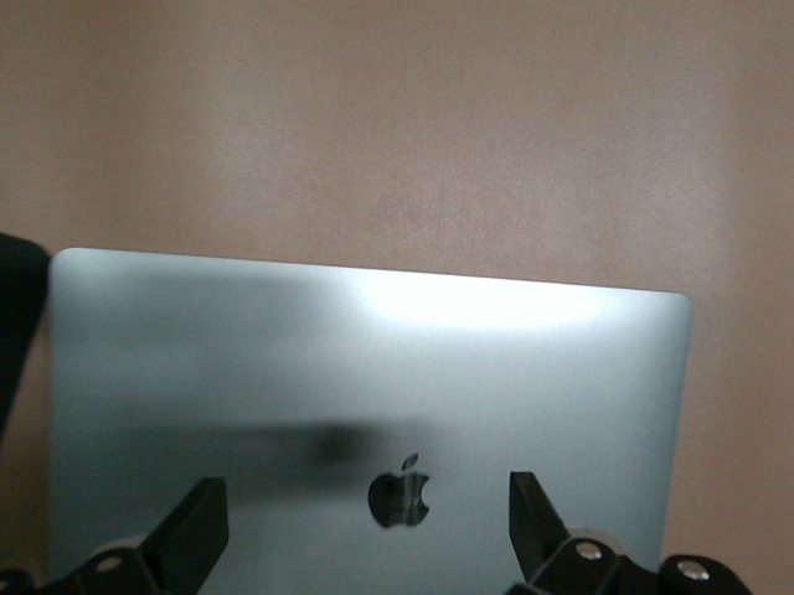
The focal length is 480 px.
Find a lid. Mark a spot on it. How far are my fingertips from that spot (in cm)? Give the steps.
Where the fingertips would meet: pixel (370, 484), depth ≈ 16.4 cm
Lid: pixel (366, 527), depth ≈ 23.2 cm
Ahead = object depth - fingertip depth = 23.2 - 16.4 = 6.8 cm
Right of the fingertips ≈ -0.6 cm
Down from the fingertips ≈ 4.7 cm
Total distance = √(ahead² + right² + down²) = √(6.8² + (-0.6)² + 4.7²) = 8.3 cm
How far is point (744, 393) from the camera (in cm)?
27.4
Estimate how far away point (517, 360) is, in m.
0.24
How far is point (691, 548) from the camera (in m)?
0.28
